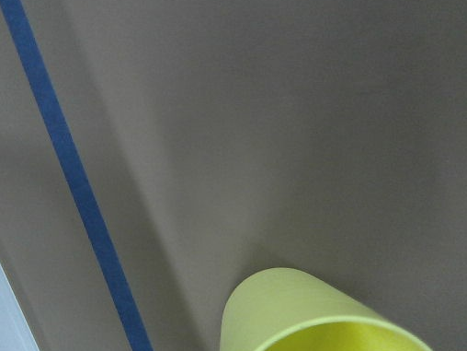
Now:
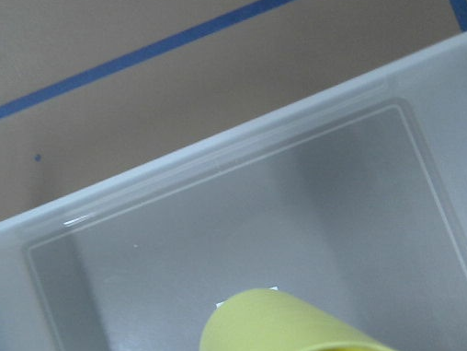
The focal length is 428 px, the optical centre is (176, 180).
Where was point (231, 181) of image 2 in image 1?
out of view
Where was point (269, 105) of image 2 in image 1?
out of view
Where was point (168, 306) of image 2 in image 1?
out of view
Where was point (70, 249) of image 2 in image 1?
out of view
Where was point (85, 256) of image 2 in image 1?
out of view
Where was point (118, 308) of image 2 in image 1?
out of view
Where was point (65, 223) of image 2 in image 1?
out of view
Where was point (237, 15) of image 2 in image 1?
out of view
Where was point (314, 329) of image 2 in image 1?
moved
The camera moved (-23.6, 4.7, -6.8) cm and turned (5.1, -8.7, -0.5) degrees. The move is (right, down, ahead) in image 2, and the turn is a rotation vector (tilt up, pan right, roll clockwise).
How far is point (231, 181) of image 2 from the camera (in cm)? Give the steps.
Same point in image 1: out of view, so can't triangulate
Depth by eye ≈ 30.7 cm
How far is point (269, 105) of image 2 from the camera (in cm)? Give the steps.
Same point in image 1: out of view, so can't triangulate
Depth by eye ≈ 30.4 cm
